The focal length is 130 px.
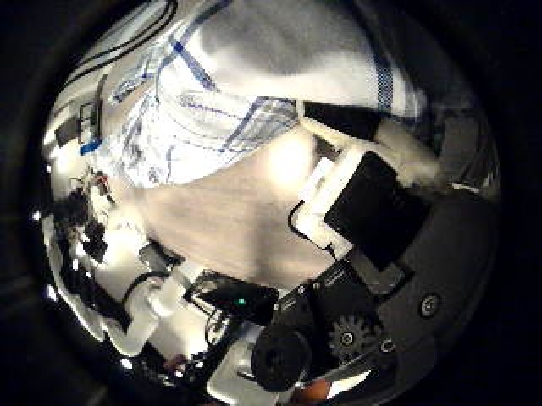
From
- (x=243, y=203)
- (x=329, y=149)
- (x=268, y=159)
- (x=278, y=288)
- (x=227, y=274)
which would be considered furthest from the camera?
(x=227, y=274)

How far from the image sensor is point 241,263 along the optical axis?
272 mm

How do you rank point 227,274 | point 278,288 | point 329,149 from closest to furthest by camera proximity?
point 329,149 → point 278,288 → point 227,274

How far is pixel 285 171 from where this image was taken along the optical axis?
0.147 metres

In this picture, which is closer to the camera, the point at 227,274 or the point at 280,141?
the point at 280,141

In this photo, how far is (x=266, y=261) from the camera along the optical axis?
0.238m

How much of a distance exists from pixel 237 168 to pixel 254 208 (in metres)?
0.063

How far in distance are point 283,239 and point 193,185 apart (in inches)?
7.08

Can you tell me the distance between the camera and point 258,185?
0.551 feet

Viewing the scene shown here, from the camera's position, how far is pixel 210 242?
274 mm

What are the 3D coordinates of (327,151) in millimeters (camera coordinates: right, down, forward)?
(65, -51, 123)

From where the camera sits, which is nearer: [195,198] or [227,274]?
[195,198]

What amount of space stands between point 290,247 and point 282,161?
13.8cm

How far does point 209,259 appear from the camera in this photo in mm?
324

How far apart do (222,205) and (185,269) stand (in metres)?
0.474

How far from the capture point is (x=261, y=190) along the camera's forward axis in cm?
17.0

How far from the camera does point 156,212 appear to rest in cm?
31.9

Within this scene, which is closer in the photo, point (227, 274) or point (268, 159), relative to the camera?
point (268, 159)

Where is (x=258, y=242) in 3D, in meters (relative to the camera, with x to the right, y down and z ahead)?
(-0.015, 0.076, 0.219)

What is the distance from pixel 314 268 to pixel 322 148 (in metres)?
0.201

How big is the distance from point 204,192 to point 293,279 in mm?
252

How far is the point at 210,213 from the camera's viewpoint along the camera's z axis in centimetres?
22.6

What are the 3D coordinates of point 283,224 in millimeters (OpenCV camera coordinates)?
(25, 36, 184)
